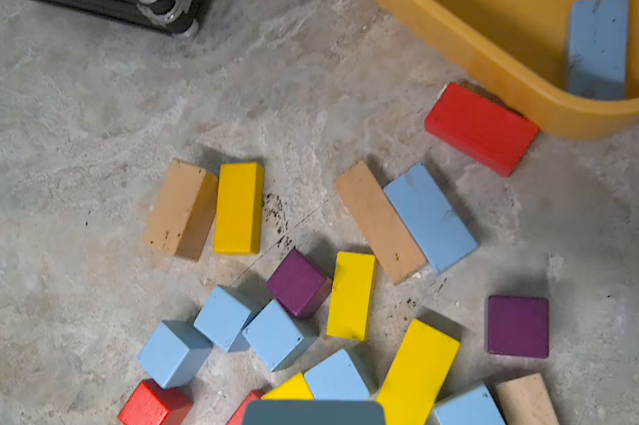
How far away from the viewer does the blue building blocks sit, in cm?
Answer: 27.5
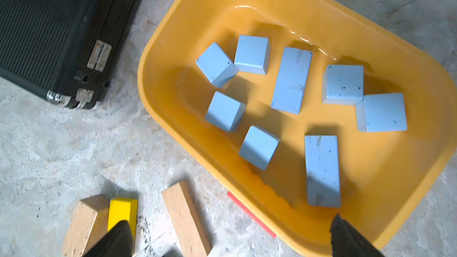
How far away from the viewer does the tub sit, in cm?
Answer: 24.1
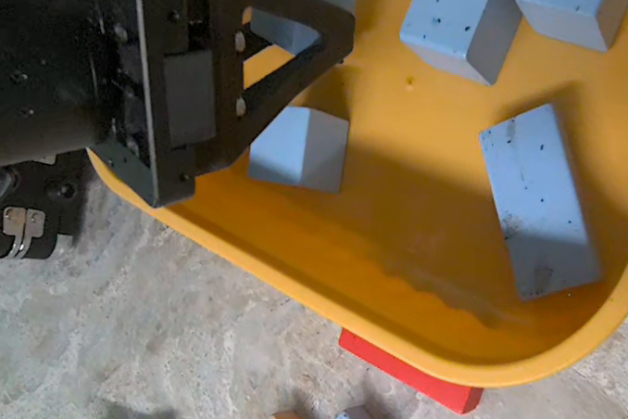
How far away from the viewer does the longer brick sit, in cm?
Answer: 21.8
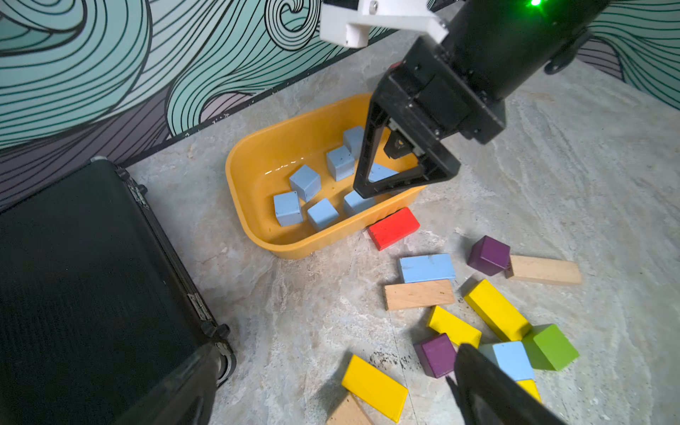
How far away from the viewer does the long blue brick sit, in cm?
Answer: 28.1
